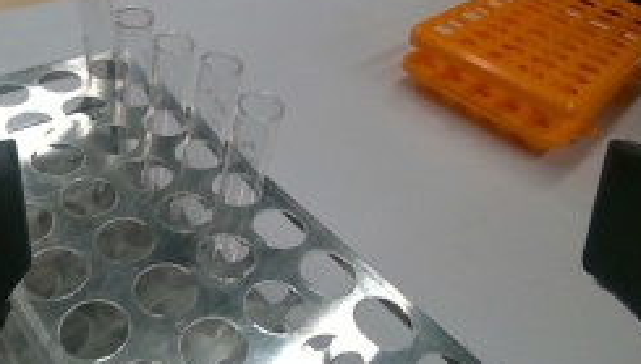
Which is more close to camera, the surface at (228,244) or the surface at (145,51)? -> surface at (228,244)
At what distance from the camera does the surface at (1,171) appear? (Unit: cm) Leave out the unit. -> 7.6
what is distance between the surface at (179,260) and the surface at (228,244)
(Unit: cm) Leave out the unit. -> 1.8
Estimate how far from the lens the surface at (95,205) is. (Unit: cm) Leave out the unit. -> 18.1
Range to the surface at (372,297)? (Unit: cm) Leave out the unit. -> 18.3
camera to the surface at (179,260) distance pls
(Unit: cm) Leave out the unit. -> 17.3
